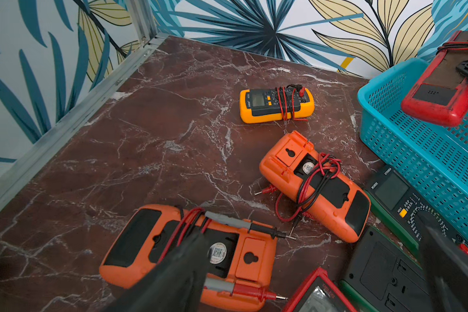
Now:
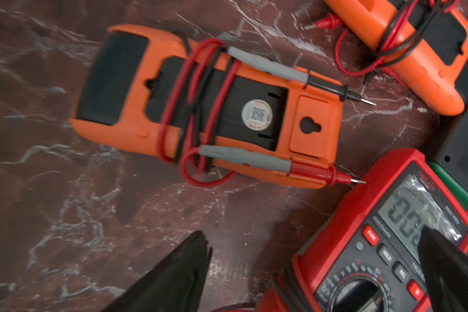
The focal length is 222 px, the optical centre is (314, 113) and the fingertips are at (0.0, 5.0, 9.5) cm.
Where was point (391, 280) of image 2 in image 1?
out of view
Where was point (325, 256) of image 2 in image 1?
out of view
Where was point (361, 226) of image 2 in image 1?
out of view
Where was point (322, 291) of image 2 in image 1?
out of view
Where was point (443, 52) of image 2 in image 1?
[334, 200]
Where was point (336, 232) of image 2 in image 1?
out of view
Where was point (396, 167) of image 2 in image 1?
[306, 282]
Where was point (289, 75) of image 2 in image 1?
[239, 225]
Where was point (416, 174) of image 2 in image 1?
[321, 286]
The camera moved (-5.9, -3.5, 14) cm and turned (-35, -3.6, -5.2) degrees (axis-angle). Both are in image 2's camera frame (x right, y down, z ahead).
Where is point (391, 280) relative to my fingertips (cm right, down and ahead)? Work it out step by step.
In image 1: out of view, so can't triangulate
Estimated depth ≈ 14.6 cm
Right of the camera ≈ 5.1 cm
Down from the camera ≈ 10.3 cm
From the fingertips = (right, down, depth) - fingertips = (5.1, 10.3, 14.6) - (0.0, 5.0, 9.5) = (5.1, 5.3, 5.1) cm
Would closing now pinch that exact spot? no
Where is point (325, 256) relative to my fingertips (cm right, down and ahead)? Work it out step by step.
In image 1: out of view, so can't triangulate
Estimated depth ≈ 14.2 cm
Right of the camera ≈ 0.7 cm
Down from the camera ≈ 8.6 cm
From the fingertips = (right, down, depth) - fingertips = (0.7, 8.6, 14.2) - (0.0, 5.0, 9.5) = (0.7, 3.6, 4.7) cm
Would closing now pinch that exact spot? no
